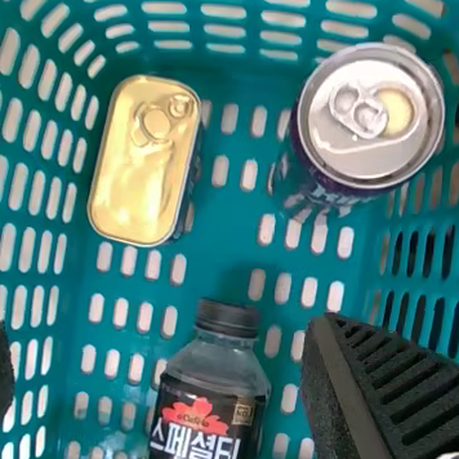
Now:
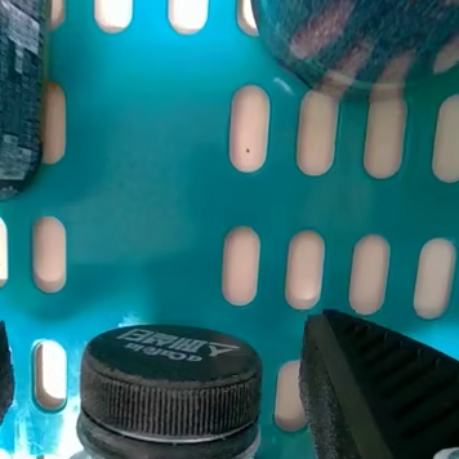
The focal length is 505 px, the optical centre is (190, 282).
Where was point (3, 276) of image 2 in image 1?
[155, 277]
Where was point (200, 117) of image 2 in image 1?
[247, 223]
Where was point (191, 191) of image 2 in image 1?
[240, 251]
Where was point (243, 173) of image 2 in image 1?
[261, 245]
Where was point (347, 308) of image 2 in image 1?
[299, 306]
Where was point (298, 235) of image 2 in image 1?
[281, 273]
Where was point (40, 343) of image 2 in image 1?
[166, 308]
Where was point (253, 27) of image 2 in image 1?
[271, 192]
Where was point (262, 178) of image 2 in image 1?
[269, 249]
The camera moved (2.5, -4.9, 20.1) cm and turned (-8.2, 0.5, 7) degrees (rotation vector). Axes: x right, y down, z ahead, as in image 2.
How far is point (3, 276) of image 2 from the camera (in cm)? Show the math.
In image 1: (155, 277)
Lens distortion: small
With the camera's turn undone = (155, 277) rotated by (8.2, -0.5, -7) degrees = (145, 209)
Parallax in x = 145 - 3 = 142 px
Pixels from centre = 145 - 190 = -45 px
Depth = (focal length * move right - pixels from centre * move ahead) / parallax = (505 * 2.5 - (-45) * 20.1) / 142 = (1262.5 - (-904.5)) / 142 = 2167 / 142 = 15.3 cm
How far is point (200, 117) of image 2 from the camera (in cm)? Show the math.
In image 1: (247, 223)
Lens distortion: small
With the camera's turn undone = (247, 223) rotated by (8.2, -0.5, -7) degrees = (232, 142)
Parallax in x = 232 - 200 = 32 px
Pixels from centre = 232 - 190 = 42 px
Depth = (focal length * move right - pixels from centre * move ahead) / parallax = (505 * 2.5 - 42 * 20.1) / 32 = (1262.5 - 844.2) / 32 = 418.3 / 32 = 13.1 cm
